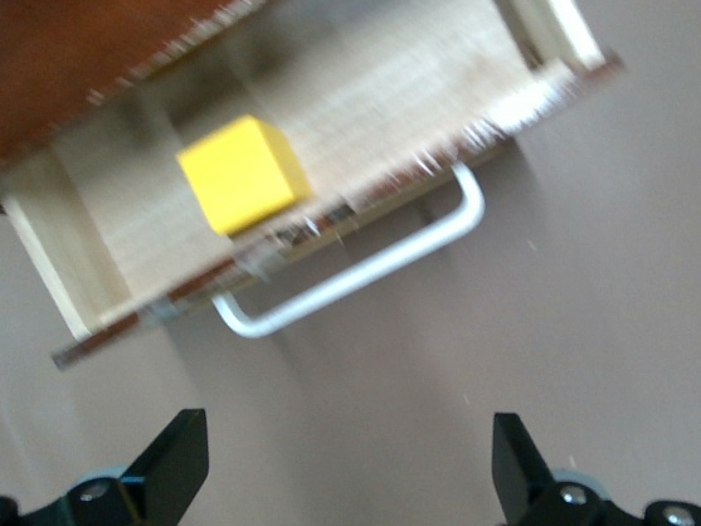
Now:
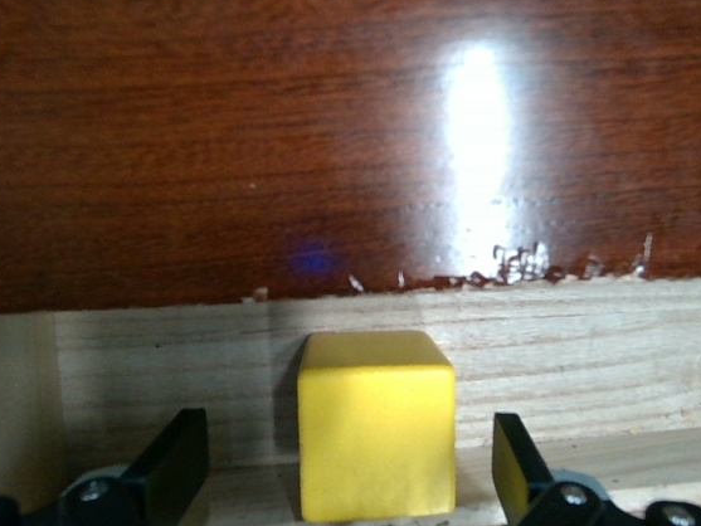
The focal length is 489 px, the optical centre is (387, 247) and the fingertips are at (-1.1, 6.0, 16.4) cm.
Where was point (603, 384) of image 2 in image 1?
[412, 111]
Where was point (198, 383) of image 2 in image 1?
[176, 225]
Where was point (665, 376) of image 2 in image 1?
[456, 89]
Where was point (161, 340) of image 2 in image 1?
[145, 204]
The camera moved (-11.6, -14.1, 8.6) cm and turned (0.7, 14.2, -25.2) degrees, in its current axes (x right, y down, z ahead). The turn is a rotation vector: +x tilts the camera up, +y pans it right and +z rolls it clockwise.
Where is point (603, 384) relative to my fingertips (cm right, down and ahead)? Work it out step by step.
Same point in image 1: (412, 111)
Lens distortion: small
With the camera's turn undone = (412, 111) rotated by (-0.7, -14.2, 25.2) degrees = (349, 114)
Disparity in y = 114 - 384 = -270 px
Pixels from centre = 114 - 247 = -133 px
Depth = (focal length * move down - pixels from centre * move ahead) / disparity = (489 * (-14.1) - (-133) * 8.6) / (-270) = (-6894.9 - (-1143.8)) / (-270) = -5751.1 / (-270) = 21.3 cm
Right of the camera = (x - centre x) * depth / focal length = (603 - 387) * 21.3 / 489 = 9.4 cm
Down from the camera = (y - centre y) * depth / focal length = (384 - 247) * 21.3 / 489 = 6.0 cm
From the fingertips = (right, down, depth) - fingertips = (9.4, 6.0, 21.3) - (-1.1, 6.0, 16.4) = (10.5, 0.0, 4.9) cm
Between the fingers? no
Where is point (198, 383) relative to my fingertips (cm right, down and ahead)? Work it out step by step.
Same point in image 1: (176, 225)
Lens distortion: small
With the camera's turn undone = (176, 225) rotated by (-0.7, -14.2, 25.2) degrees = (51, 98)
Disparity in y = 98 - 383 = -285 px
Pixels from centre = 98 - 247 = -149 px
Depth = (focal length * move down - pixels from centre * move ahead) / disparity = (489 * (-14.1) - (-149) * 8.6) / (-285) = (-6894.9 - (-1281.4)) / (-285) = -5613.5 / (-285) = 19.7 cm
Right of the camera = (x - centre x) * depth / focal length = (198 - 387) * 19.7 / 489 = -7.6 cm
Down from the camera = (y - centre y) * depth / focal length = (383 - 247) * 19.7 / 489 = 5.5 cm
From the fingertips = (right, down, depth) - fingertips = (-7.6, 5.5, 19.7) - (-1.1, 6.0, 16.4) = (-6.5, -0.5, 3.3) cm
Between the fingers? no
